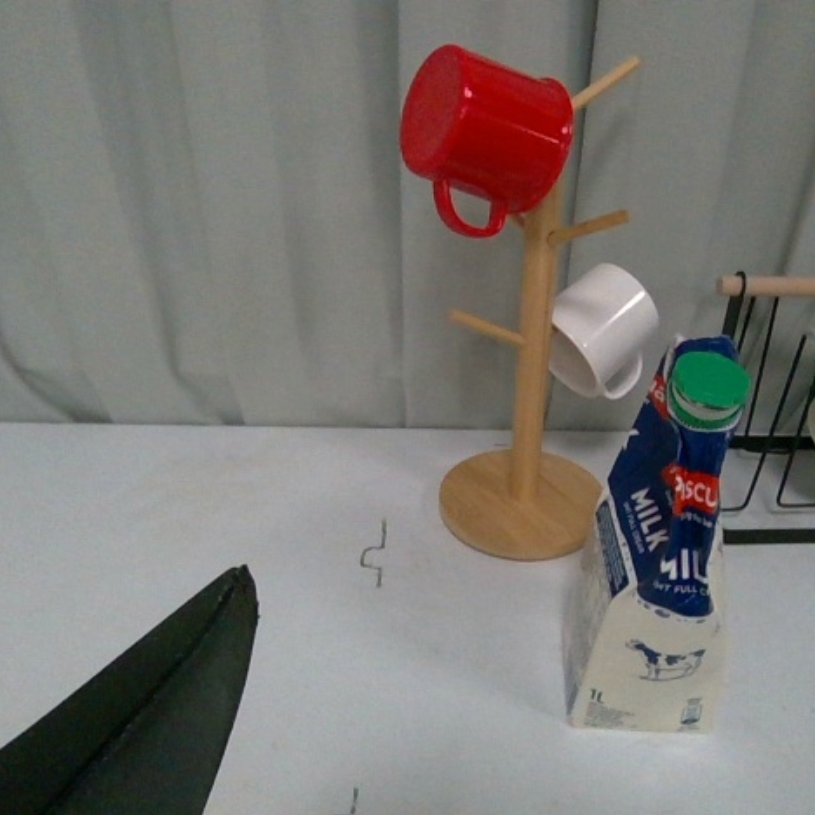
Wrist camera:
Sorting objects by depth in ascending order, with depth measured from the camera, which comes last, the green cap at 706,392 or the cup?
the cup
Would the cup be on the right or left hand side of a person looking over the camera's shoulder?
right
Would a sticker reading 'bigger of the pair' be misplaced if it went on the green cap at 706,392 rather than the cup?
yes
